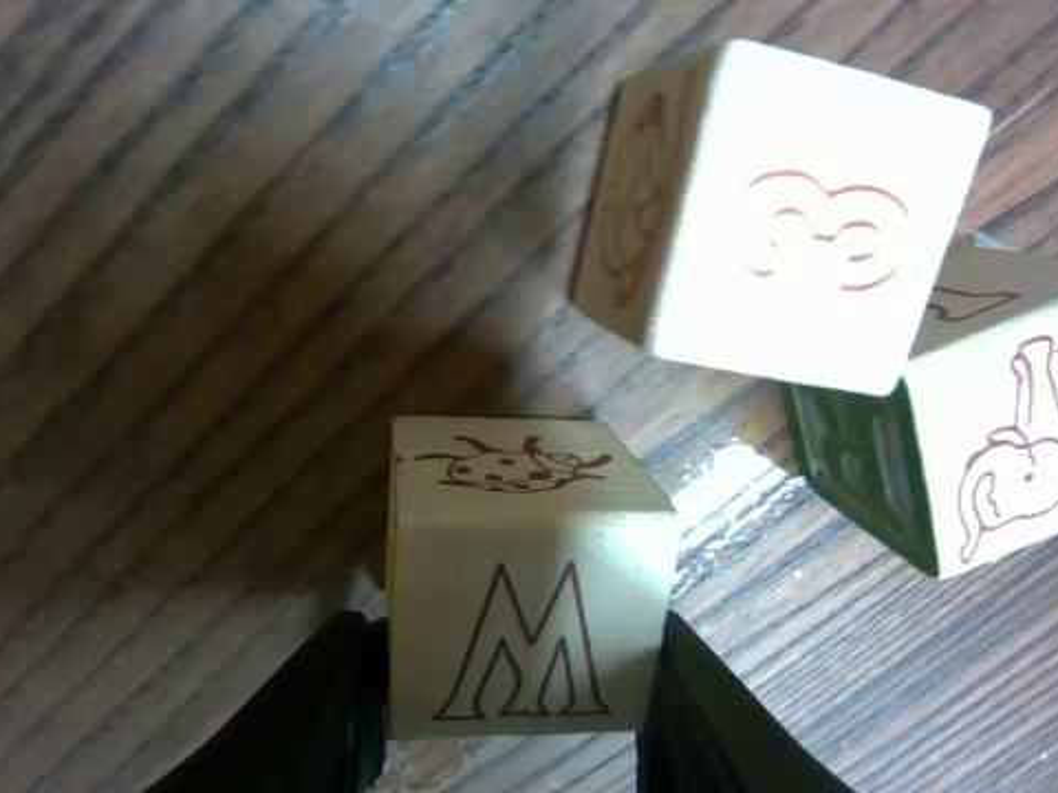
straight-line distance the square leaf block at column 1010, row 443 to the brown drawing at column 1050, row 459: 0.6 cm
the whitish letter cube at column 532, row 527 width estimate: 3.1 cm
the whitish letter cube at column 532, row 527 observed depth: 7.6 cm
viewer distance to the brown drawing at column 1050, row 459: 8.2 cm
